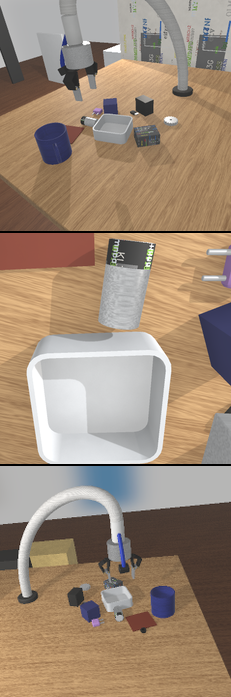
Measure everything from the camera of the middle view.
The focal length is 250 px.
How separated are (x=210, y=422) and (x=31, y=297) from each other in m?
0.220

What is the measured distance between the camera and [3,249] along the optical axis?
18.4 cm

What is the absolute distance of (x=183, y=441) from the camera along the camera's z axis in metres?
0.286

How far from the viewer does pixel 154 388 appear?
23.4cm

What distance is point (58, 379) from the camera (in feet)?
0.770

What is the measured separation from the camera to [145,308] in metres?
0.219

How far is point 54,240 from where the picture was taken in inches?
7.33

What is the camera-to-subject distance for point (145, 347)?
195 millimetres

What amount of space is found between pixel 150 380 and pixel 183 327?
0.059m

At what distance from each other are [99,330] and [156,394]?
0.076 metres

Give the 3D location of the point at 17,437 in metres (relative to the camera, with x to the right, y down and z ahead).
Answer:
(-0.106, 0.096, 0.261)

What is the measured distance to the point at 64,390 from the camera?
0.240 meters

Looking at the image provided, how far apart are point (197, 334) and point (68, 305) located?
0.385 feet

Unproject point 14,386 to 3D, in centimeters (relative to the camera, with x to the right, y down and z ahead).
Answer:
(-9.9, 3.8, 23.6)

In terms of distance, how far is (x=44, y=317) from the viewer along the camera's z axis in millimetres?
212

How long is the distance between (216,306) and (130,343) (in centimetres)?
8.4

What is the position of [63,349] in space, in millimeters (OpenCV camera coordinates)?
(-40, 1, 189)
